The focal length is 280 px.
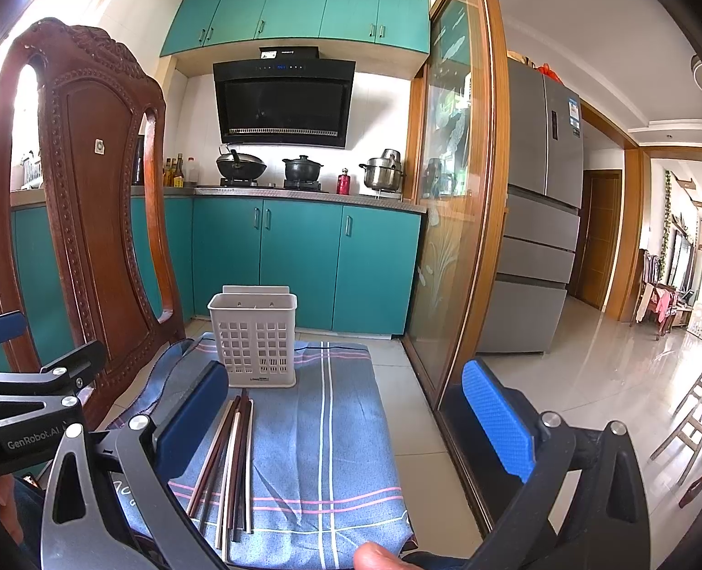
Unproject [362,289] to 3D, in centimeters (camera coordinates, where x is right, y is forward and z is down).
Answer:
(6.1, 151.2, 2.3)

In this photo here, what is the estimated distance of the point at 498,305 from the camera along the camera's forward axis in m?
1.392

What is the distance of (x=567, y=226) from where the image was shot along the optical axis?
129.5 centimetres

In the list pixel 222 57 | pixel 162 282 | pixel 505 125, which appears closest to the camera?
pixel 162 282

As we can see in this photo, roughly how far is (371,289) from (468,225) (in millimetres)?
700

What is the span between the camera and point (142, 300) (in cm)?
37.5

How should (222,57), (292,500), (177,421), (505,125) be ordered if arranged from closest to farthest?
(177,421)
(292,500)
(505,125)
(222,57)

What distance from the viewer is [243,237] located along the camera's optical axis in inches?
54.92

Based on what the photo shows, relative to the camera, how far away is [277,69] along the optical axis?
1.258 metres

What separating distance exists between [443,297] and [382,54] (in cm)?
151.6

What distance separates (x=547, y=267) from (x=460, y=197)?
833 mm

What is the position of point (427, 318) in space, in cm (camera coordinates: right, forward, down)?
(36.1, 127.9, 15.9)

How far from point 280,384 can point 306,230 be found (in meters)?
1.052

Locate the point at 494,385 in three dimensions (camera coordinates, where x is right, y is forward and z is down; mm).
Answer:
(53, 89, 37)

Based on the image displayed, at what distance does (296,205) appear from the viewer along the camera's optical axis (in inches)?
53.76

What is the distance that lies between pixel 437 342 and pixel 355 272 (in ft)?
1.898

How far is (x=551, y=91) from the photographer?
103.9cm

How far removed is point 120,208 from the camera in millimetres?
314

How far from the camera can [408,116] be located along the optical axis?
5.637ft

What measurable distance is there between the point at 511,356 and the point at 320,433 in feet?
5.135

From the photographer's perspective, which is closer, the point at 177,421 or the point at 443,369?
the point at 177,421
